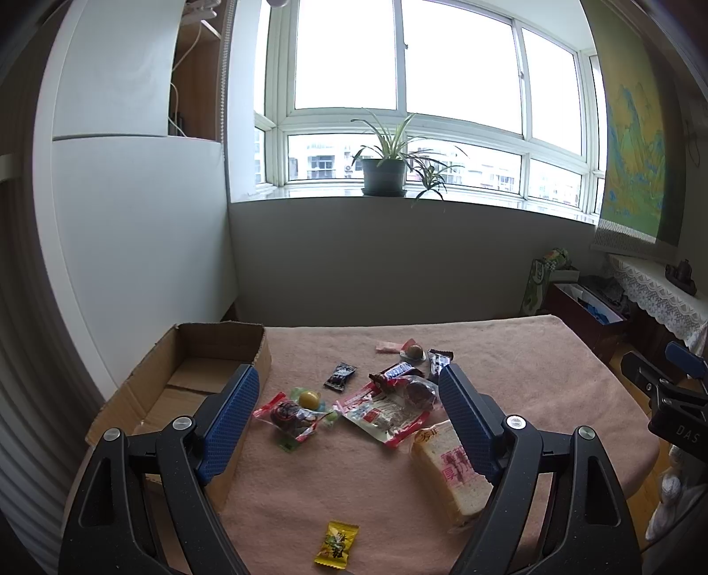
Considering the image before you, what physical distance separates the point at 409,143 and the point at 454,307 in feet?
3.299

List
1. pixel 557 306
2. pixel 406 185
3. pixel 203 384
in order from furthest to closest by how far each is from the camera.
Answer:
pixel 406 185 → pixel 557 306 → pixel 203 384

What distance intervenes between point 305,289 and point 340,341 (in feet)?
1.577

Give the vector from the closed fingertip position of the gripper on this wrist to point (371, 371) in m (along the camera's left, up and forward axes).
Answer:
(-0.033, -0.077, 0.247)

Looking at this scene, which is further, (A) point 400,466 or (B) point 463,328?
(B) point 463,328

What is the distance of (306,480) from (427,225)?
2.552ft

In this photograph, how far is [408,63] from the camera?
1.149 meters

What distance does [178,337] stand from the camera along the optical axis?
0.364 meters

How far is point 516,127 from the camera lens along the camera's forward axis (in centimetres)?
130.7

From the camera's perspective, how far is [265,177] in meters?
1.366

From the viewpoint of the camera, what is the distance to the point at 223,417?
79 millimetres

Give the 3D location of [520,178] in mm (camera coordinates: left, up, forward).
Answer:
(-1156, 776, 1446)

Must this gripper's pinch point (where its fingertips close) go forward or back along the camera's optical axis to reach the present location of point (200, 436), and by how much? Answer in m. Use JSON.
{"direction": "back", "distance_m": 0.063}

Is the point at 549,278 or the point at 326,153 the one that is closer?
the point at 549,278

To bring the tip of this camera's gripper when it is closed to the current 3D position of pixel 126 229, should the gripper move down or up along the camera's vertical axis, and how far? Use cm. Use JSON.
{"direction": "up", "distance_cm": 14.1}

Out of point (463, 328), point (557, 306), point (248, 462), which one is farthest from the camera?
point (557, 306)

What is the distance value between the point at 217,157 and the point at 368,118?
3.247 feet

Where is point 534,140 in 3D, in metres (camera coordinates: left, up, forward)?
(-1.263, 1.035, 1.310)

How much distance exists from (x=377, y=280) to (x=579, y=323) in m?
0.705

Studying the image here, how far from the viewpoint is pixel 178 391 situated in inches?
12.25

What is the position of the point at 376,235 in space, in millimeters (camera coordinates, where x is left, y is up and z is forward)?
(-87, 179, 831)

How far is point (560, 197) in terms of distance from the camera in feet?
4.887

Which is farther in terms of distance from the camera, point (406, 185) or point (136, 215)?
point (406, 185)

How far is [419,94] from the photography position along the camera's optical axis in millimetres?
1246

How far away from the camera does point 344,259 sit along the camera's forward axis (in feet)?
2.822

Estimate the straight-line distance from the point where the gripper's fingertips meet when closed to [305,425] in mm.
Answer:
178

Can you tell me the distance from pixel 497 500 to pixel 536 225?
106.9cm
